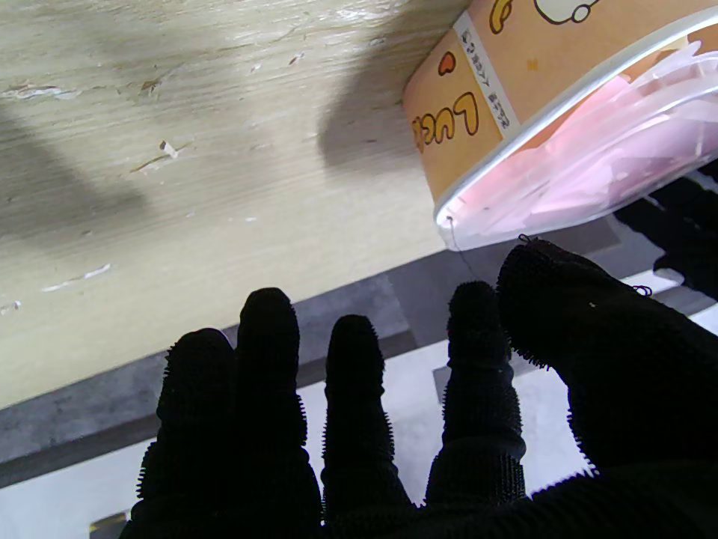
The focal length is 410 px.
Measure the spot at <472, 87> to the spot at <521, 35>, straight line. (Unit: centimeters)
approx 2.0 cm
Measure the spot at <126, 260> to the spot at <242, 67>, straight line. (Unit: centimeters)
approx 13.9 cm
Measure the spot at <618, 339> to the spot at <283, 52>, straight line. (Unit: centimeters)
approx 12.1 cm
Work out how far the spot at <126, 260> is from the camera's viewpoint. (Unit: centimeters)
Estimated at 22.2 cm.
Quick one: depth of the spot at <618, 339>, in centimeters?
I'd estimate 6.5 cm.
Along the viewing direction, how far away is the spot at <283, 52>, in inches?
Looks like 5.1 in.
